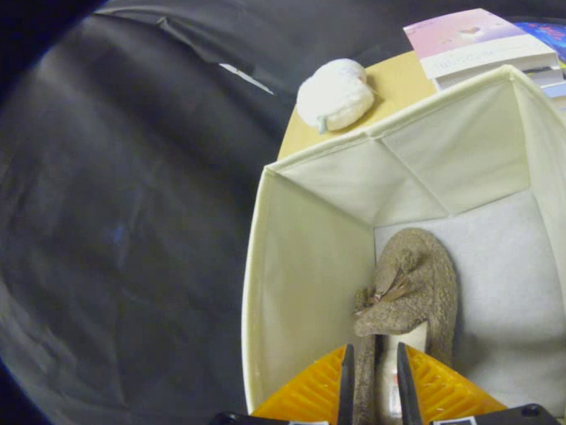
**Question:** How far apart, point to point, are the surface at x=362, y=112 and the surface at x=481, y=377?
**Answer:** 43.4 cm

**Question:** How far apart, point to point, are the surface at x=445, y=297 and the surface at x=502, y=371?
**Answer:** 10.6 cm

**Question:** How far apart, point to point, are the surface at x=546, y=151 and the surface at x=332, y=241?
**Answer:** 18.7 cm

**Question:** Estimate how far from the lens the surface at x=546, y=151 is.
**Answer:** 9.4 cm

**Question:** What's the front-to-back distance from the surface at x=321, y=387 to the surface at x=362, y=112, relative to the camera?
**Answer:** 30.6 cm

**Question:** i need the depth for the surface at x=445, y=297
**Answer:** 17.6 cm

**Question:** Find the depth of the surface at x=502, y=371.
**Answer:** 13.8 cm

**Question:** In this picture, how far from the camera is the surface at x=332, y=241?
**Answer:** 23.7 cm

